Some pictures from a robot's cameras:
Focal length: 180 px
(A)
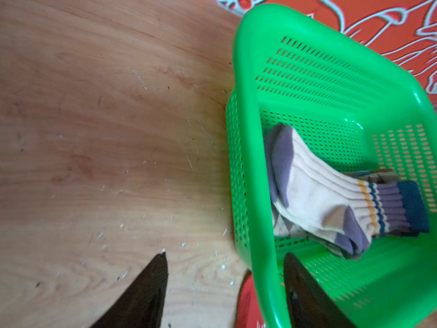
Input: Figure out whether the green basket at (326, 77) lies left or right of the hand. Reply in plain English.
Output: Measured against the claw, the green basket at (326, 77) lies right.
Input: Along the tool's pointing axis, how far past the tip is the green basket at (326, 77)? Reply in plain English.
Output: The along-axis distance from the fingertips to the green basket at (326, 77) works out to 7.7 inches.
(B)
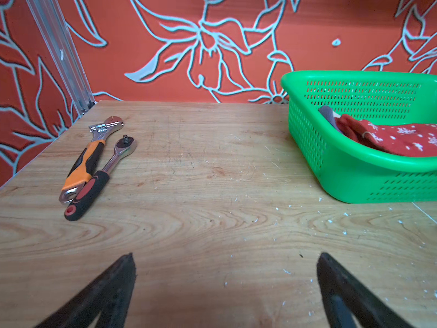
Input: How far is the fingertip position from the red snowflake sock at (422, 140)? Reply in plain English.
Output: The red snowflake sock at (422, 140) lies roughly 11.6 inches from the fingertips.
